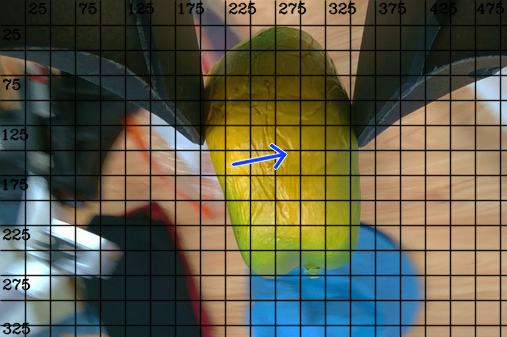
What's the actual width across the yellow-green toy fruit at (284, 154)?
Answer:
55 mm
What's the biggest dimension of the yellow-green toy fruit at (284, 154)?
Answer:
98 mm
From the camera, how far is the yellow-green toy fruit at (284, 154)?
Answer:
121 mm
